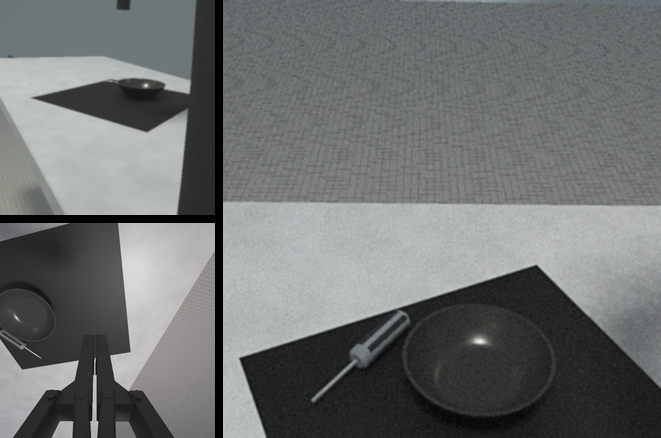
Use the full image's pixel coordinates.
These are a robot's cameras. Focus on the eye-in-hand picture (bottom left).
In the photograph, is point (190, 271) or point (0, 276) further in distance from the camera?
point (190, 271)

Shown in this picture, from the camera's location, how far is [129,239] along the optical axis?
0.256 metres

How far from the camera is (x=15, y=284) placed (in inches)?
10.92

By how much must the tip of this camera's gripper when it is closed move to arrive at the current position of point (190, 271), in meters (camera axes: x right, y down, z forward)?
(0.176, -0.128, 0.174)

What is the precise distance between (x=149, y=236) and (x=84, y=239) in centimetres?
11.5

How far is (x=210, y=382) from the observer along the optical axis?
2.076 meters

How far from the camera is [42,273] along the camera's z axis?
0.888 ft

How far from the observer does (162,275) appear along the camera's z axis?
0.970 ft

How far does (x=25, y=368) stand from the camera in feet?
1.343

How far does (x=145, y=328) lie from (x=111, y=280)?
0.490 feet

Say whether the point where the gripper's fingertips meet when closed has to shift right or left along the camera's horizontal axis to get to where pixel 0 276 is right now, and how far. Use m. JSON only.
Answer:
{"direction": "left", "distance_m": 0.203}

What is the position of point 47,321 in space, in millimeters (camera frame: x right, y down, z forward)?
(-139, -21, 319)

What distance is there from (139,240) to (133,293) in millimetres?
97

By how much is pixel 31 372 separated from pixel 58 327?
0.199 meters

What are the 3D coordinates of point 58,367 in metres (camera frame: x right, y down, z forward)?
(-0.150, 0.112, 0.417)

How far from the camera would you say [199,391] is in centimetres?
217.5

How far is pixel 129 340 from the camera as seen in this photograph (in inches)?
15.04

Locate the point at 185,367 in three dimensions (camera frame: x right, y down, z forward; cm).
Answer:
(96.6, 45.8, 186.0)

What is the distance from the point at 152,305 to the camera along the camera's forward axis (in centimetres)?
33.0

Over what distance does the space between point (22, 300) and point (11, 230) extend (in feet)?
0.409

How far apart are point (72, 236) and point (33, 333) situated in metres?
0.222
